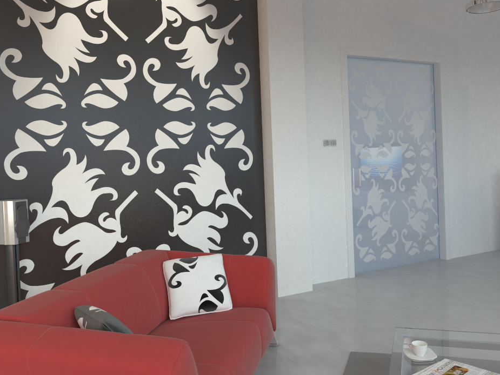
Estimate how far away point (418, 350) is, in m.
2.45
